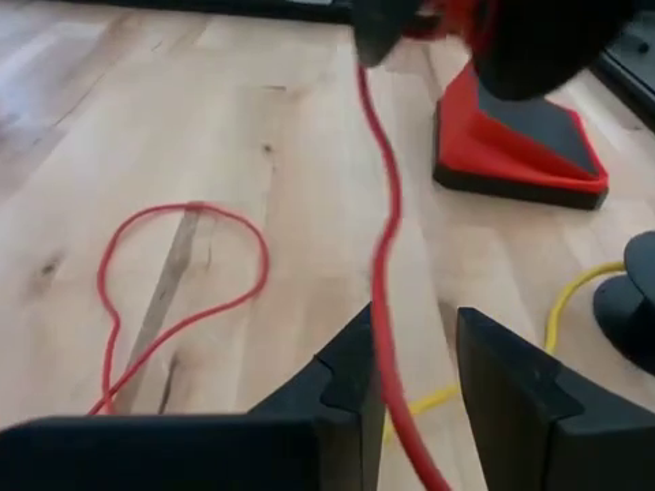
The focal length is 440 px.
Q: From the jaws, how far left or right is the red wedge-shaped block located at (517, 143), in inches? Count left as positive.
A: -2.8
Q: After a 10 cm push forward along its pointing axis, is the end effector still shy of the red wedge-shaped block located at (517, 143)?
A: yes
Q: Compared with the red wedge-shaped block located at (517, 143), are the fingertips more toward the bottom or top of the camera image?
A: bottom
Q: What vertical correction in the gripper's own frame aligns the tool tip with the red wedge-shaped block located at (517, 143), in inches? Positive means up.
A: 0.8
